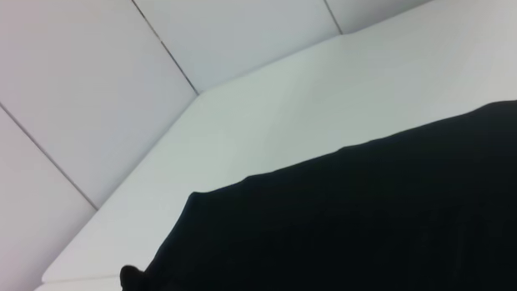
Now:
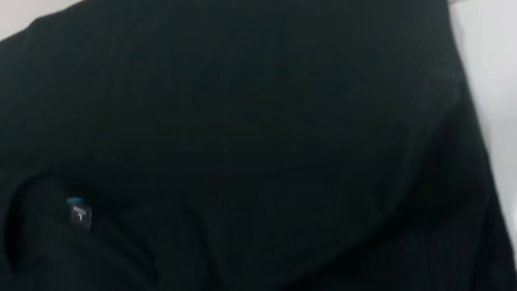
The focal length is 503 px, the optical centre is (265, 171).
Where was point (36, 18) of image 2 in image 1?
[248, 176]
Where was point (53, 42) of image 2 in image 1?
[261, 199]
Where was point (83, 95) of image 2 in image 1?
[286, 249]
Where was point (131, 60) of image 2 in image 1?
[330, 224]
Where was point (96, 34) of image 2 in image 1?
[299, 197]
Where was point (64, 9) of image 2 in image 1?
[272, 172]
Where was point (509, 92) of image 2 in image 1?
out of view
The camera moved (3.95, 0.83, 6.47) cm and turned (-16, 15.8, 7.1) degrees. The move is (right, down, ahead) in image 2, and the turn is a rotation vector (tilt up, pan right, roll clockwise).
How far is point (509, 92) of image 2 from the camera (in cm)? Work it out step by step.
Match in image 1: out of view, so can't triangulate
Depth: about 26.5 cm
